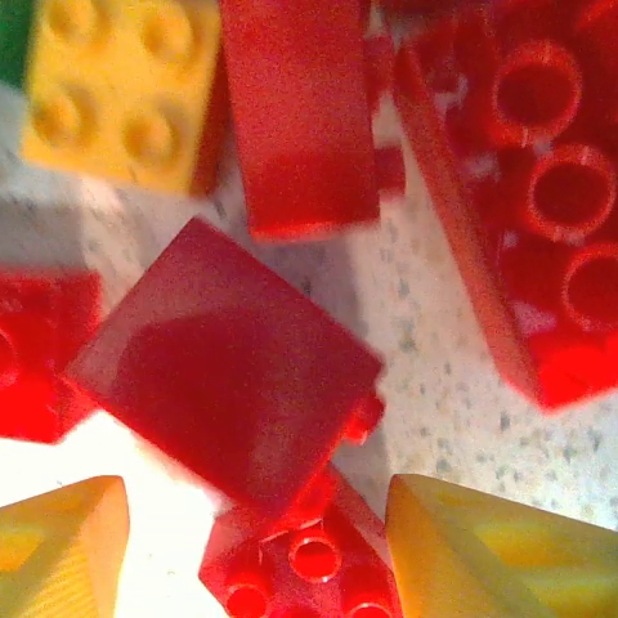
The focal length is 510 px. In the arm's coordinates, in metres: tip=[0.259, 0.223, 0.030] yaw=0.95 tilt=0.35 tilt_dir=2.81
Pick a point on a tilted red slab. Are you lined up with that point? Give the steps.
Tilted red slab: pixel (228, 374)
Spot straight below the gripper: (265, 457)
Error right in the picture ≈ -0.003 m
Error up in the picture ≈ 0.028 m
Picture right, in the arm's axes = (cos(yaw), sin(yaw)) = (cos(0.95), sin(0.95)) = (0.582, 0.813)
Picture up, in the arm's axes = (-sin(yaw), cos(yaw)) = (-0.813, 0.582)
Move = error right × picture right + error up × picture up = -0.003 × (0.582, 0.813) + 0.028 × (-0.813, 0.582) = (-0.025, 0.014) m
Target = tip + move = (0.259, 0.223) + (-0.025, 0.014) = (0.234, 0.237) m
Distance to move = √((-0.025)² + 0.014²) = 0.029 m
Lined up (within 0.02 m)? 0.029 ≥ 0.02, so no
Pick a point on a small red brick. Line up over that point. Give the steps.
Small red brick: pixel (299, 572)
Spot straight below the gripper: (265, 457)
Error right in the picture ≈ 0.007 m
Error up in the picture ≈ -0.016 m
Picture right, in the arm's axes = (cos(yaw), sin(yaw)) = (cos(0.95), sin(0.95)) = (0.582, 0.813)
Picture up, in the arm's axes = (-sin(yaw), cos(yaw)) = (-0.813, 0.582)
Move = error right × picture right + error up × picture up = 0.007 × (0.582, 0.813) + (-0.016) × (-0.813, 0.582) = (0.017, -0.004) m
Target = tip + move = (0.259, 0.223) + (0.017, -0.004) = (0.276, 0.219) m
Distance to move = √(0.017² + (-0.004)²) = 0.017 m
Lined up before moving (within 0.02 m)? 0.017 < 0.02, so yes
